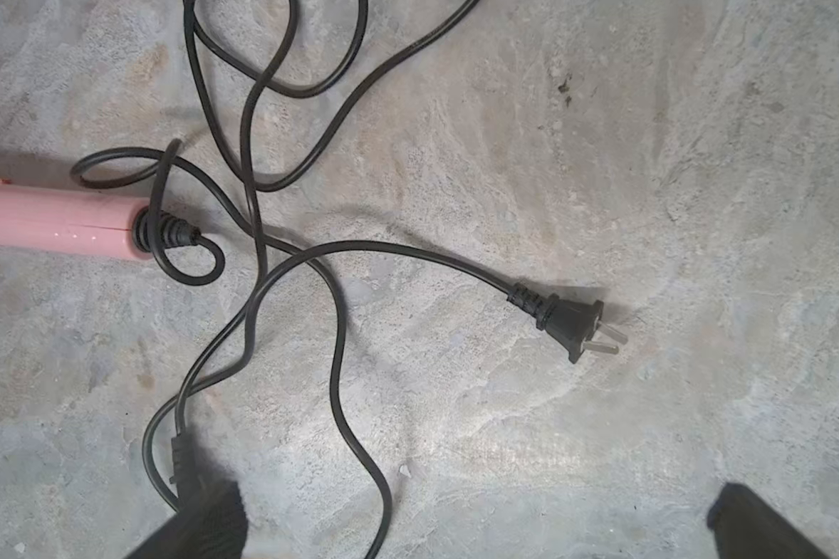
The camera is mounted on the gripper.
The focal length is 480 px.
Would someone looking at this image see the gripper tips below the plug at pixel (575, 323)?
Yes.
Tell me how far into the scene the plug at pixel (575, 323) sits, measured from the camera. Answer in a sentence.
Along the camera's viewing axis, the plug at pixel (575, 323) is 22.7 cm out.
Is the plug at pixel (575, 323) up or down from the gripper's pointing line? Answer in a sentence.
For pointing at the plug at pixel (575, 323), the required vertical shift in the tool frame is down.
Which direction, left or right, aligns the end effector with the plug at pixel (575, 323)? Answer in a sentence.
From the hand's current position, the plug at pixel (575, 323) is to the right.
